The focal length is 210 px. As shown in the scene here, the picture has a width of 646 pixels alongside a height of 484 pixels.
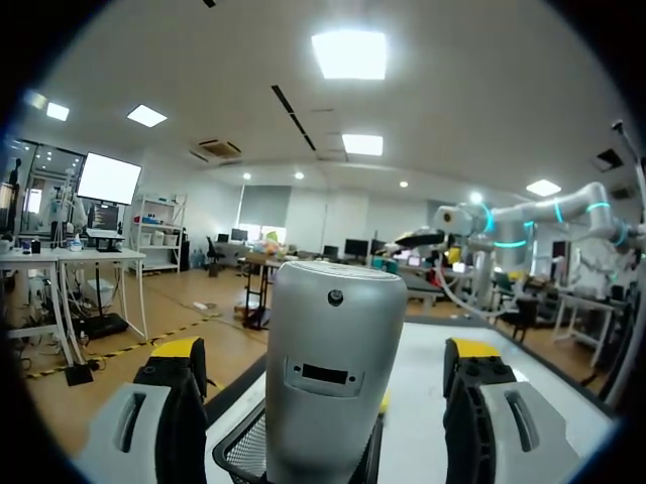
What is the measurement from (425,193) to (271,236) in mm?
3897

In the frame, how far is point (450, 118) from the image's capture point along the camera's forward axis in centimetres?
187.6

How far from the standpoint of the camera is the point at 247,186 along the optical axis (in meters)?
5.389

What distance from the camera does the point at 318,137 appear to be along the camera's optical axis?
300.2 centimetres

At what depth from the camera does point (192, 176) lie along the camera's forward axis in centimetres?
416.6

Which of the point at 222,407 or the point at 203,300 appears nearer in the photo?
the point at 222,407

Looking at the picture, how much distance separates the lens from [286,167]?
13.790 feet

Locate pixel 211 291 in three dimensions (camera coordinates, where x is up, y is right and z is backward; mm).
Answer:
(-689, -1888, -3055)

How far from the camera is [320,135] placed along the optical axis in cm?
293.1

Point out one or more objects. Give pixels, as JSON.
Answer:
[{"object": "probe", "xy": [332, 372]}]

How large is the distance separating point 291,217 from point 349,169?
1979 mm

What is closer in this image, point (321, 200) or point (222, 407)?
point (222, 407)

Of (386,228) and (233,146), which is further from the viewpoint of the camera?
(386,228)

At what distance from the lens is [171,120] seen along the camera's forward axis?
6.960 feet

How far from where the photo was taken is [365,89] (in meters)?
1.745

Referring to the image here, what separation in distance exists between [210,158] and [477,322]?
507.5 cm

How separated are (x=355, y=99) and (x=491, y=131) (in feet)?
5.765

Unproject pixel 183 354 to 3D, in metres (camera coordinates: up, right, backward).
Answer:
(-0.045, -0.062, -0.068)
